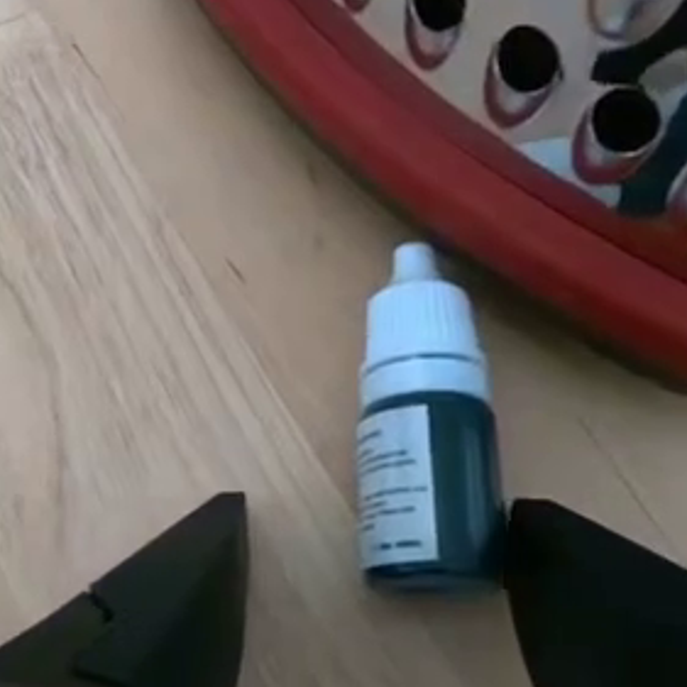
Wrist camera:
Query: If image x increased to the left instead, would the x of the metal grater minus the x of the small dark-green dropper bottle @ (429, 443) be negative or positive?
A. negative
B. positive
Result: A. negative
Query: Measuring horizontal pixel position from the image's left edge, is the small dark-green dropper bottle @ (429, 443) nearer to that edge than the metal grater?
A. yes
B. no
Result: A. yes
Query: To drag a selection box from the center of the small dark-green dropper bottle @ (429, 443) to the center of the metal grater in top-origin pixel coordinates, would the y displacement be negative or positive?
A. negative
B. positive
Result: A. negative
